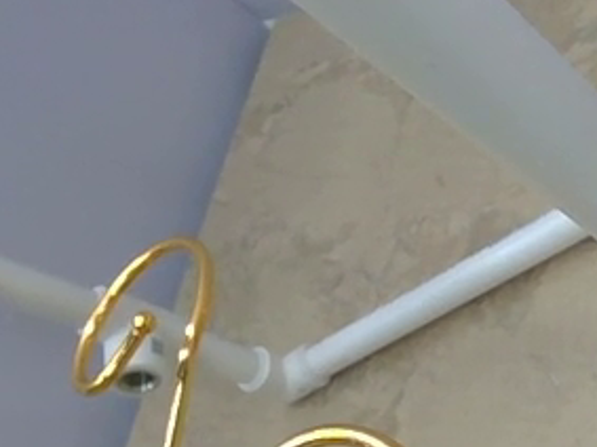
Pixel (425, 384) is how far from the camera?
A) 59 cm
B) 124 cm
A
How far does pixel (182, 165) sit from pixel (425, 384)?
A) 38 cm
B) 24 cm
A
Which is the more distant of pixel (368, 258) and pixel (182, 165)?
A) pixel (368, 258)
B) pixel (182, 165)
B
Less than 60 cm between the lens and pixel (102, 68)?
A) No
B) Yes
A
